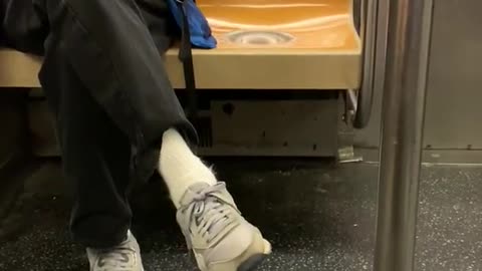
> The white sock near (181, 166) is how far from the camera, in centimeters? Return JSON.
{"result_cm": 253.4}
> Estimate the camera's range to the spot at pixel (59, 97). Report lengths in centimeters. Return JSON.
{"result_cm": 273.6}
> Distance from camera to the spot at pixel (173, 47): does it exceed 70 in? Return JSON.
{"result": true}
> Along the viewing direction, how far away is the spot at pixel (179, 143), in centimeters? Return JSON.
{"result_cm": 253.1}
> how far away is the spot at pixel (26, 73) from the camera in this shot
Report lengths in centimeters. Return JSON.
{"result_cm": 296.7}
